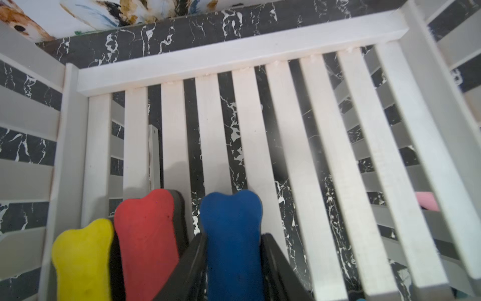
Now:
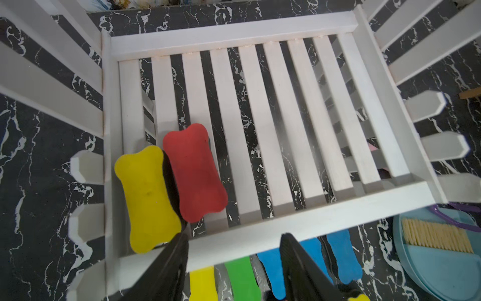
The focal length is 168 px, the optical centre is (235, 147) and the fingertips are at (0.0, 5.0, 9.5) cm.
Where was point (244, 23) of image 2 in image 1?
[243, 39]
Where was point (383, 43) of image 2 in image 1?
[454, 57]
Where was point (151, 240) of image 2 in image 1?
out of view
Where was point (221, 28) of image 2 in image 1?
[212, 48]
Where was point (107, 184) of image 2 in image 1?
[44, 268]
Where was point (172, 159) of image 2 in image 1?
[123, 242]
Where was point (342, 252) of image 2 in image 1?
out of view
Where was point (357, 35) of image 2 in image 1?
[406, 44]
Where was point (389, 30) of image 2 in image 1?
[465, 37]
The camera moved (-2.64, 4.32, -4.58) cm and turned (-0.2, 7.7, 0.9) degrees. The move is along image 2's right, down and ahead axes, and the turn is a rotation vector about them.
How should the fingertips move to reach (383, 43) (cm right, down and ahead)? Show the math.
Match in image 1: (454, 57)
Lens distortion: small, but non-square pixels can throw off triangulation
Estimated depth ≈ 17.8 cm
Right of the camera ≈ 15.7 cm
Down from the camera ≈ -10.3 cm
Offset = (right, down, depth) - fingertips = (15.7, -10.3, 17.8) - (0.0, 5.0, 9.5) = (15.7, -15.3, 8.3) cm
Between the fingers? no
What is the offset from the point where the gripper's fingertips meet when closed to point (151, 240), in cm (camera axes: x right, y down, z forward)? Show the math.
Match in image 1: out of view, so can't triangulate
Estimated depth ≈ 12.0 cm
Right of the camera ≈ -5.9 cm
Down from the camera ≈ 6.3 cm
Offset = (right, down, depth) - fingertips = (-5.9, 6.3, 12.0) - (0.0, 5.0, 9.5) = (-5.9, 1.3, 2.5) cm
Between the fingers? no
